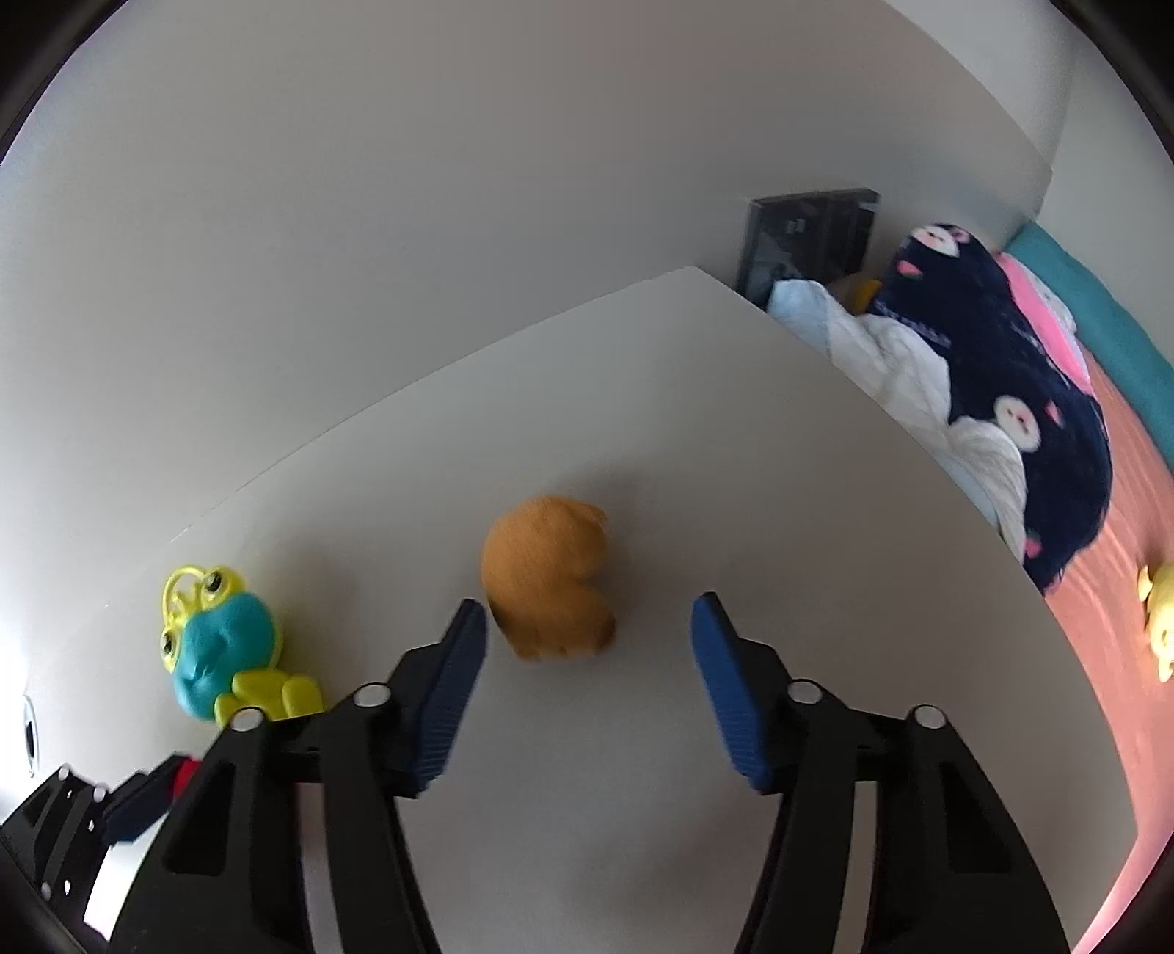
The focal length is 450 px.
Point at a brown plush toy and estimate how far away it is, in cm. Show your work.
Location: (540, 558)
Opposite edges: (539, 497), (553, 657)
Span in the image = sqrt((553 - 539)^2 + (657 - 497)^2) = 161 px
Actual span: about 4.3 cm
Distance = focal length * actual span / span in the image = 450 * 4.3 / 161 = 12.0 cm
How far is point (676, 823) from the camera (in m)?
0.101
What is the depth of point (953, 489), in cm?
15.1
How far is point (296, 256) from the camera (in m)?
0.119
